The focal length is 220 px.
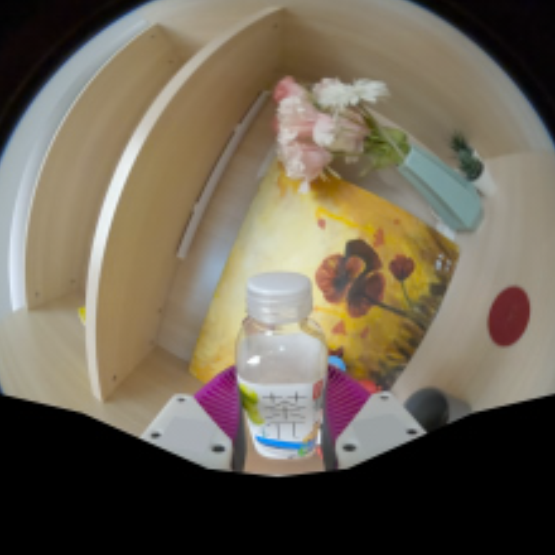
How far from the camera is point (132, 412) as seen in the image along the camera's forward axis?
263 millimetres

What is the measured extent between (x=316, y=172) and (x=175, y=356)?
0.499 meters

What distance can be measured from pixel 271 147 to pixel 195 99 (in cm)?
22.7

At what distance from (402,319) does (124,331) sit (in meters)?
0.477

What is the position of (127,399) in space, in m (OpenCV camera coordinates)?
(-0.275, 0.224, 0.281)

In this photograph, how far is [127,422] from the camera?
23.5 cm

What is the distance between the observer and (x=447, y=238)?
1.037ft

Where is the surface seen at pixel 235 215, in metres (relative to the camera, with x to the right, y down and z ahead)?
(-0.082, -0.122, 0.420)

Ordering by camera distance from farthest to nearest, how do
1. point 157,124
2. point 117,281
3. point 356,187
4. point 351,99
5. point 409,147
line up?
1. point 356,187
2. point 409,147
3. point 117,281
4. point 351,99
5. point 157,124

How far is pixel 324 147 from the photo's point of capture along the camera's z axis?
264 millimetres

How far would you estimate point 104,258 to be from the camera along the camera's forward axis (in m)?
0.189

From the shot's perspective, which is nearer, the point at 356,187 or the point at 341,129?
the point at 341,129

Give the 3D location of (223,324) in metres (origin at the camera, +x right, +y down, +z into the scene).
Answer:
(-0.106, 0.091, 0.415)

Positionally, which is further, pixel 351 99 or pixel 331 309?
pixel 331 309

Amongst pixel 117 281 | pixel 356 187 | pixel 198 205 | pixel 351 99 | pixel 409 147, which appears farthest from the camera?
pixel 198 205

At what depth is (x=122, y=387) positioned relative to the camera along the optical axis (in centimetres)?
29.9

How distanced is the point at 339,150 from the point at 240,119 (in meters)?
0.228

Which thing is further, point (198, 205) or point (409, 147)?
point (198, 205)

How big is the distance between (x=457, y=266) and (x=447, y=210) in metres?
0.113

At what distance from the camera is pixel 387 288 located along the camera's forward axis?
0.346m

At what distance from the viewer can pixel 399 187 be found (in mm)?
401

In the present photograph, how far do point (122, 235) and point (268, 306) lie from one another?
0.216 m

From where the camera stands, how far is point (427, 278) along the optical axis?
329mm
